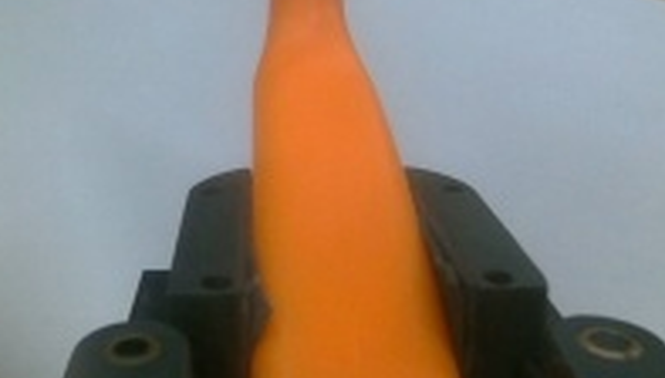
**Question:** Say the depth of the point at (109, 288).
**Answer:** About 18.8 cm from the camera.

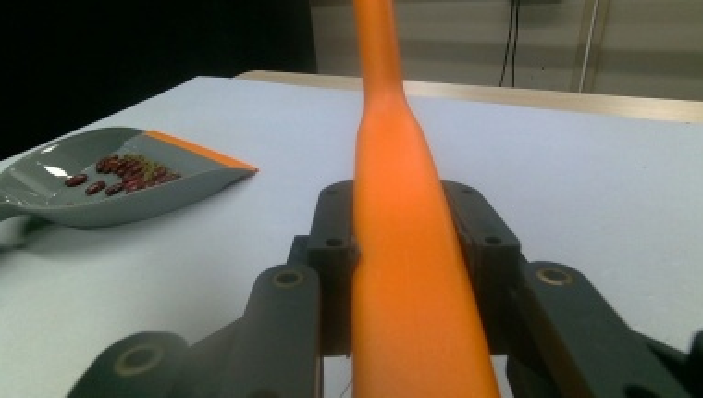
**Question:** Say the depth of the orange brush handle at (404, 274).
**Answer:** About 7.8 cm from the camera.

